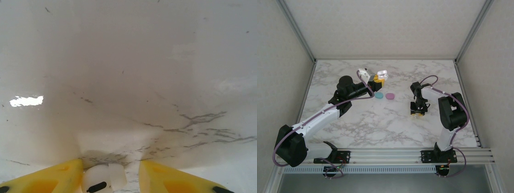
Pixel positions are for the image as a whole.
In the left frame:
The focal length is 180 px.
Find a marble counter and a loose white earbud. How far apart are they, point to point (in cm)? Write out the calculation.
Marble counter: pixel (110, 56), depth: about 6.1 cm
Loose white earbud: pixel (101, 182), depth: about 8.3 cm
Offset in the image plane: about 5.4 cm
Depth offset = 8.3 - 6.1 = 2.2 cm
Straight-line distance = sqrt(offset in the image plane^2 + depth offset^2) = sqrt(5.4^2 + 2.2^2) = 5.8 cm
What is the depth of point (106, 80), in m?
0.066
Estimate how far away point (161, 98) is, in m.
0.070
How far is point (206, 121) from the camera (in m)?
0.076
